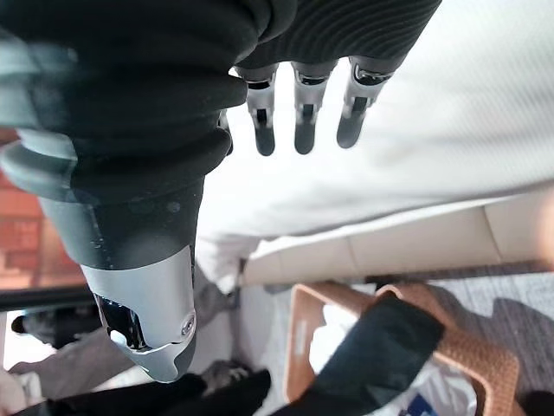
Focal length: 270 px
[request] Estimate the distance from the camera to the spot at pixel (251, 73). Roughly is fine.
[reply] 110 mm.
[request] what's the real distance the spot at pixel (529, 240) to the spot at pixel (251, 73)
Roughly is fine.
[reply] 398 mm.
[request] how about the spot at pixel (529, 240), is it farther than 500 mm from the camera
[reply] No.
